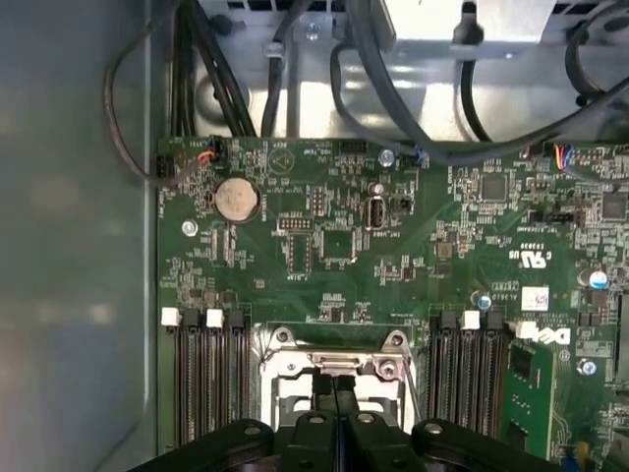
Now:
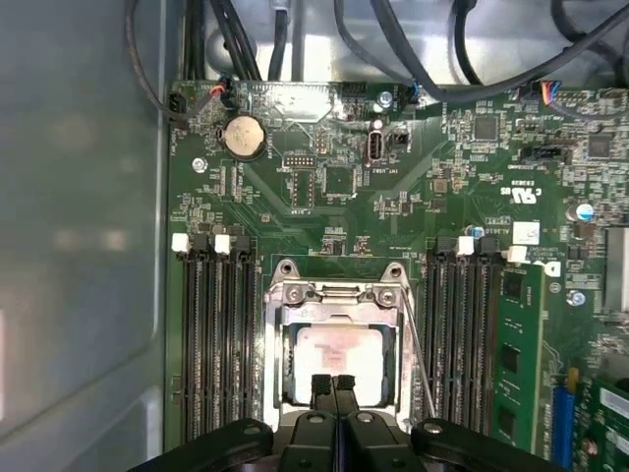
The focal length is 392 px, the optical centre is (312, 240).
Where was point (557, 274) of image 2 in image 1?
[567, 342]
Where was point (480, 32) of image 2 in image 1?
[488, 79]
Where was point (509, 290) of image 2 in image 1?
[517, 366]
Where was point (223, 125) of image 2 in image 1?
[214, 187]
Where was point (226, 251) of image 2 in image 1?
[218, 325]
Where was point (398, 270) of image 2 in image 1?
[400, 338]
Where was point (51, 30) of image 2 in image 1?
[14, 142]
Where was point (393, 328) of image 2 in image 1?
[394, 401]
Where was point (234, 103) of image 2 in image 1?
[225, 162]
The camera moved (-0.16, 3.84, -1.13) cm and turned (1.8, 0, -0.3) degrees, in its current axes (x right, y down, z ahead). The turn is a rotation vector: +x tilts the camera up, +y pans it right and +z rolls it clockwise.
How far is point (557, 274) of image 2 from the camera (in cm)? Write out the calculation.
In image 1: (567, 342)
Lens distortion: small
Without the rotation = (567, 342) rotated by (-1.8, 0, 0.3) degrees = (569, 357)
Parallax in y = 357 - 274 = 83 px
Pixels from centre = 357 - 240 = 117 px
Depth = (focal length * move down - pixels from centre * move ahead) / parallax = (392 * 3.84 - 117 * (-1.13)) / 83 = (1505.28 - (-132.21)) / 83 = 1637.49 / 83 = 19.7 cm
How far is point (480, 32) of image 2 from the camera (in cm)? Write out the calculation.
In image 1: (488, 79)
Lens distortion: small
Without the rotation = (488, 79) rotated by (-1.8, 0, 0.3) degrees = (487, 94)
Parallax in y = 94 - 32 = 62 px
Pixels from centre = 94 - 240 = -146 px
Depth = (focal length * move down - pixels from centre * move ahead) / parallax = (392 * 3.84 - (-146) * (-1.13)) / 62 = (1505.28 - 164.98) / 62 = 1340.3 / 62 = 21.6 cm
